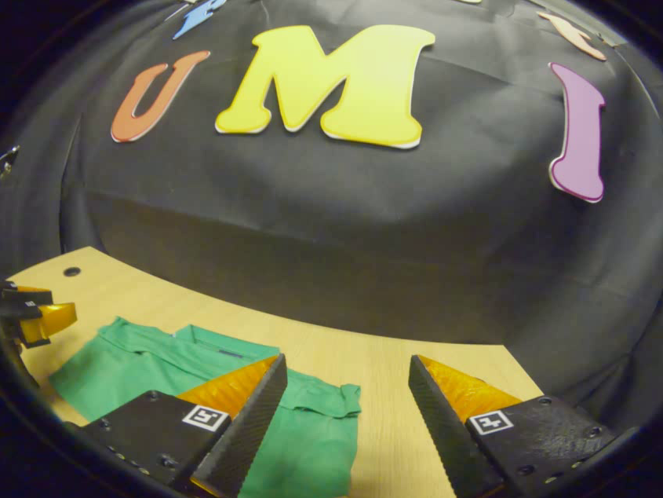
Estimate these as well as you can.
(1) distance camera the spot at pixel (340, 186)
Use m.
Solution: 0.345 m
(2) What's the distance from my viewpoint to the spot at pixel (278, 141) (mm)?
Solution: 352 mm
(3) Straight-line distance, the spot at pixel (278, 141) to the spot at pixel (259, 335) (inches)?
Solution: 13.8 in
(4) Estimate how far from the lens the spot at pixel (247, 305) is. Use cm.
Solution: 45.1 cm
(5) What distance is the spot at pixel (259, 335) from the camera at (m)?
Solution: 0.385 m
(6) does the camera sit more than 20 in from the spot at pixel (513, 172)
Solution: no
